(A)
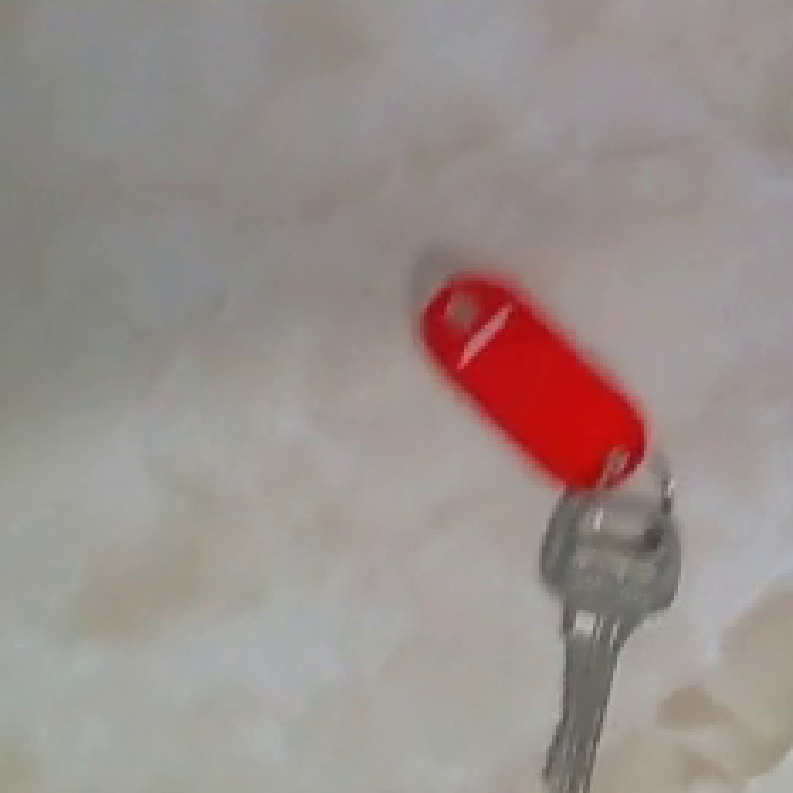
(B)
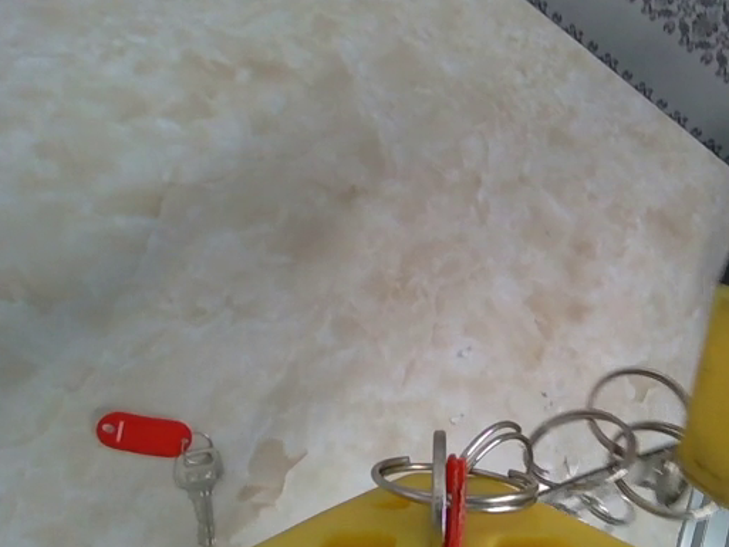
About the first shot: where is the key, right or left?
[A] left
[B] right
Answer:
B
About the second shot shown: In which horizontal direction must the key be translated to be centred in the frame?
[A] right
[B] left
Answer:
A
